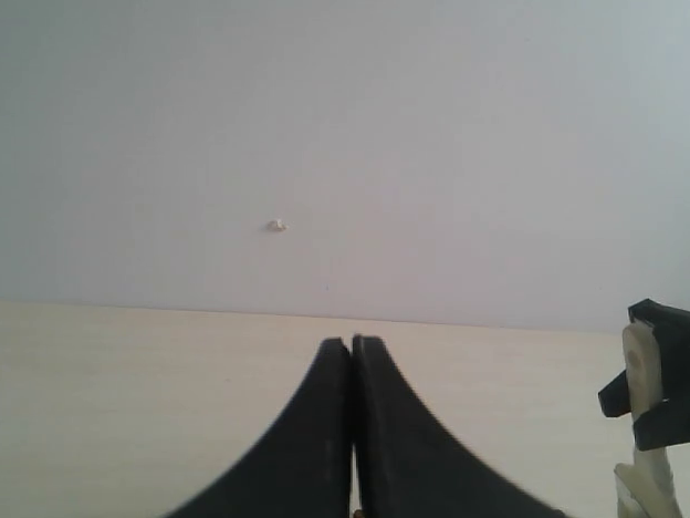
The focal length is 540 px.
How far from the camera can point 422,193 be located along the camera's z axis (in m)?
0.714

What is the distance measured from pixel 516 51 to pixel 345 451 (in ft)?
2.245

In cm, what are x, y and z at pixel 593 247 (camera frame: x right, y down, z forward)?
(36.7, -1.8, 81.0)

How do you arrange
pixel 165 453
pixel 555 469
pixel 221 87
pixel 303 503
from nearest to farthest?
pixel 303 503, pixel 165 453, pixel 555 469, pixel 221 87

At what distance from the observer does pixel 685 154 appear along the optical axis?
0.783m

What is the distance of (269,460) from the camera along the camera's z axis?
0.074 meters

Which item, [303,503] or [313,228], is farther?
[313,228]

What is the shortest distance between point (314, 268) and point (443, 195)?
19.8cm

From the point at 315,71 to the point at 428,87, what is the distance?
0.142m

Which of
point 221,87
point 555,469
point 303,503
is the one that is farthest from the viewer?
point 221,87

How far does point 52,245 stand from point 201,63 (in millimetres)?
272

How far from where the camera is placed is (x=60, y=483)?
41.0cm

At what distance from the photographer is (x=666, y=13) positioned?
0.692m

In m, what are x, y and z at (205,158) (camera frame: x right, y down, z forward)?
(-0.164, -0.117, 0.634)

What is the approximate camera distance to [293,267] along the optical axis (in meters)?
0.716

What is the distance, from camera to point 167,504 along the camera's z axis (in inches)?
16.16

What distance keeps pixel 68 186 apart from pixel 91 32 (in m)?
0.169

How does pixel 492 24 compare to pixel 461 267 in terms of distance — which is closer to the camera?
pixel 492 24

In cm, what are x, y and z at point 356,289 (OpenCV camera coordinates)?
(1.6, 4.2, 75.0)

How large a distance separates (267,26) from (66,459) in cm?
45.8

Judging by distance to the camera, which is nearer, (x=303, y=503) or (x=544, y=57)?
(x=303, y=503)

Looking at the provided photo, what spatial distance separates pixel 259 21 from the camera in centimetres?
58.7

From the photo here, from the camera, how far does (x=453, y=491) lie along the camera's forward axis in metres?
0.065
